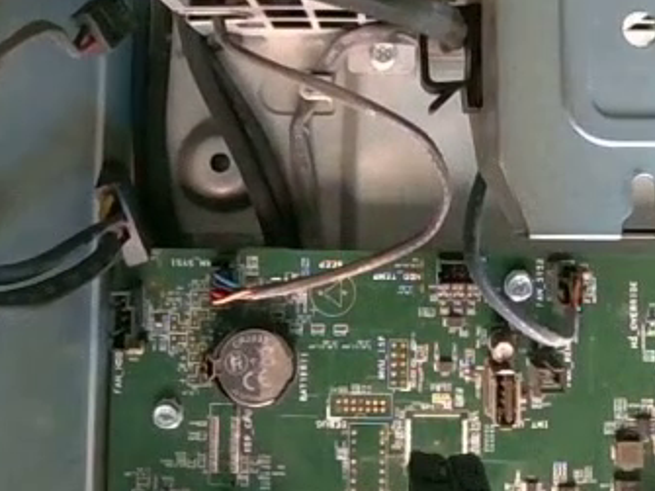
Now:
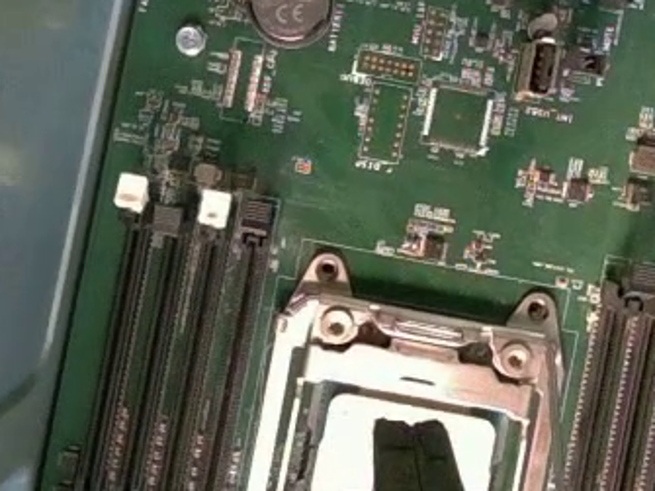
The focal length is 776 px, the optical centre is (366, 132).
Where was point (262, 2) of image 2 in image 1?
[228, 374]
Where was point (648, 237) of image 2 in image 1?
out of view
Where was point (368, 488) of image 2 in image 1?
out of view
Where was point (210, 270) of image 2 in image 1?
out of view
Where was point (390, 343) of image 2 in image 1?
out of view
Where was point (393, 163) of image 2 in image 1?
out of view
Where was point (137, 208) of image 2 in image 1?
out of view
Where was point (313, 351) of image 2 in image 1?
out of view
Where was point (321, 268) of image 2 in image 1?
out of view
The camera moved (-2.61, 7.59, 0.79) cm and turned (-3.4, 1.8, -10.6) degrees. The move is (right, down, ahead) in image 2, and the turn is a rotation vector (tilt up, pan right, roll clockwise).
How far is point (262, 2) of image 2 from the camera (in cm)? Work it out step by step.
Same point in image 1: (228, 374)
Lens distortion: small
Without the rotation = (228, 374) rotated by (3.4, -1.8, 10.6) degrees = (167, 295)
Parallax in y = 295 − 2 = 293 px
Pixels from centre = 295 − 132 = 163 px
Depth = (focal length × move down − pixels from centre × move ahead) / parallax = (776 × 7.59 − 163 × 0.79) / 293 = (5889.84 − 128.77) / 293 = 5761.07 / 293 = 19.7 cm
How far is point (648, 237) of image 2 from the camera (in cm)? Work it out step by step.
Same point in image 1: out of view, so can't triangulate
Depth ≈ 20.3 cm
